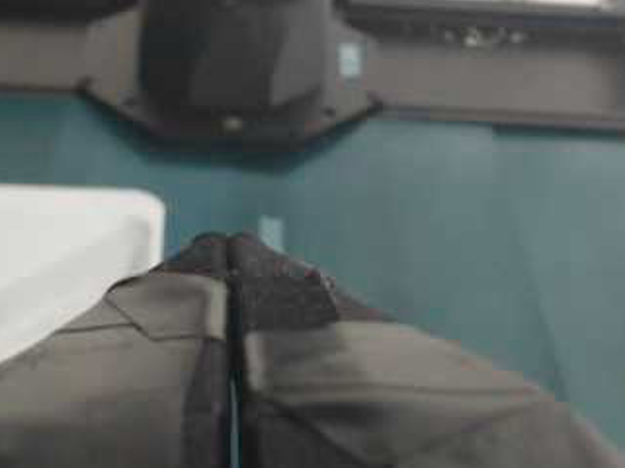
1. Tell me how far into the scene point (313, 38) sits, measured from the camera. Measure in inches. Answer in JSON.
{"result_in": 32}
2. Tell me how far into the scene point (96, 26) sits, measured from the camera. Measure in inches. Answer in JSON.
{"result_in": 35}
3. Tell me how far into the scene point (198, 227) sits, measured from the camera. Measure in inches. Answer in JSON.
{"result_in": 28}
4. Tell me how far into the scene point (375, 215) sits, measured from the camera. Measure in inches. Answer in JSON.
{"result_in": 29}
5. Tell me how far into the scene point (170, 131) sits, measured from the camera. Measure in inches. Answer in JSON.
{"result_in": 31}
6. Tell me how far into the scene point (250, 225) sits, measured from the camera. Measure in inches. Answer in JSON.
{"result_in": 28}
